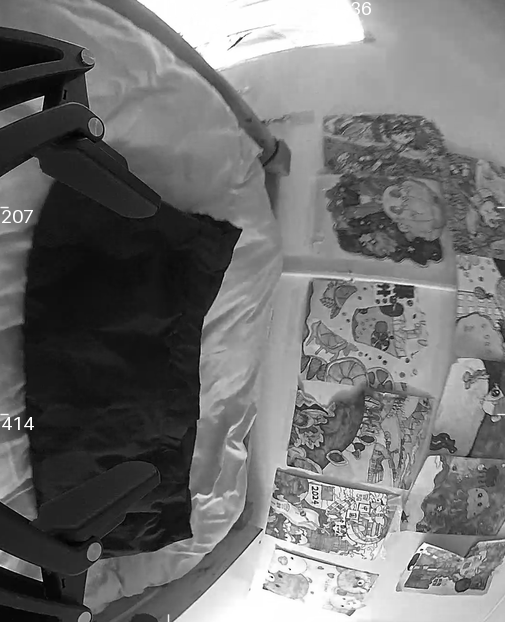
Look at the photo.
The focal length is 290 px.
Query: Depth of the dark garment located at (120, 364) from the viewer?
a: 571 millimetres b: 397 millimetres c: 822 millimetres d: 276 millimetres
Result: d
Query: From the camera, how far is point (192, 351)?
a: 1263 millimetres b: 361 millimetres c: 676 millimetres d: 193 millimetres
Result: b
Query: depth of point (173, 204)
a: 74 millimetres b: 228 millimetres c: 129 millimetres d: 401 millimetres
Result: d
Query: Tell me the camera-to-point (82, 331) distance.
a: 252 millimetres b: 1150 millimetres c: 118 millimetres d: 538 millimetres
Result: a
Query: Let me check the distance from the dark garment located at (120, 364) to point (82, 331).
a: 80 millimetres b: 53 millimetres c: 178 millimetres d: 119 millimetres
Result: b
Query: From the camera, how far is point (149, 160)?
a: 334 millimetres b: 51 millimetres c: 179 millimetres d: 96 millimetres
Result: a
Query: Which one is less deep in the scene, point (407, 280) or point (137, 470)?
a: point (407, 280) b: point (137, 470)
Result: b
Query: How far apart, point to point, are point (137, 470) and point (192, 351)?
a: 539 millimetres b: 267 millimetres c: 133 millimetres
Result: b
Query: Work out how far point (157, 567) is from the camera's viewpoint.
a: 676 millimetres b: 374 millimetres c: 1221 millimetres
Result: b
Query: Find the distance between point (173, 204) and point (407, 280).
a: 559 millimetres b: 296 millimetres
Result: a
